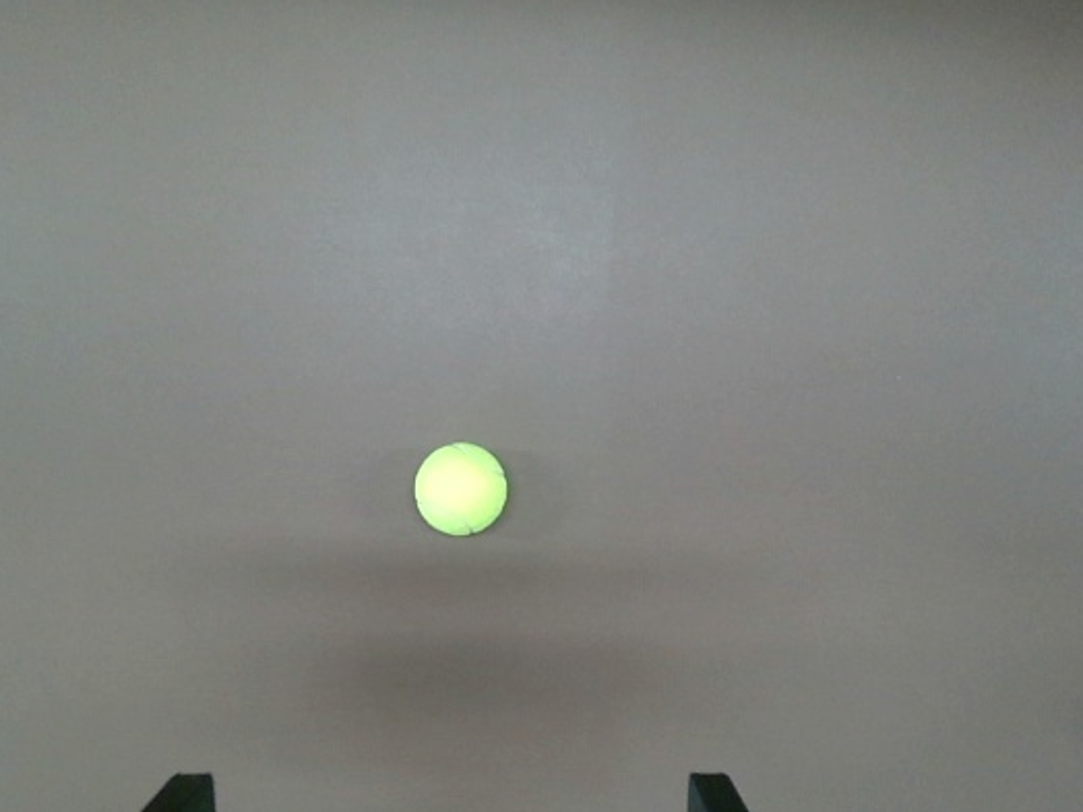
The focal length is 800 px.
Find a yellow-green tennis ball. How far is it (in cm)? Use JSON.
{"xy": [459, 480], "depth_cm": 56.0}
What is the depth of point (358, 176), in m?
0.574
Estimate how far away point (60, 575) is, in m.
0.617
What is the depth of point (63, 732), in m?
0.635
